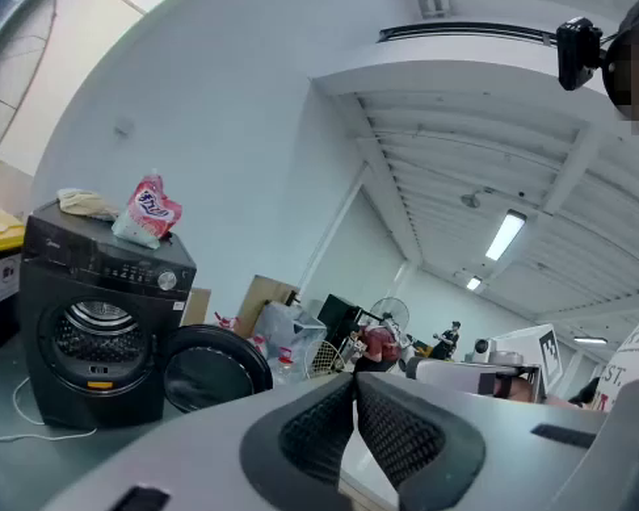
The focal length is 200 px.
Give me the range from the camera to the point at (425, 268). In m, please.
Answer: Depth: 5.394 m.
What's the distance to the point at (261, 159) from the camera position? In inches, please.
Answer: The point at (261, 159) sits about 57.1 in away.
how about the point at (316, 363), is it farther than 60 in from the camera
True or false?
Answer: true
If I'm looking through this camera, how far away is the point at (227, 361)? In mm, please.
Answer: About 624 mm.
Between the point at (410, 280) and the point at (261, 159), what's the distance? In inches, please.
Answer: Approximately 211.4 in.
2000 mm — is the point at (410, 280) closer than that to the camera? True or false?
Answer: false
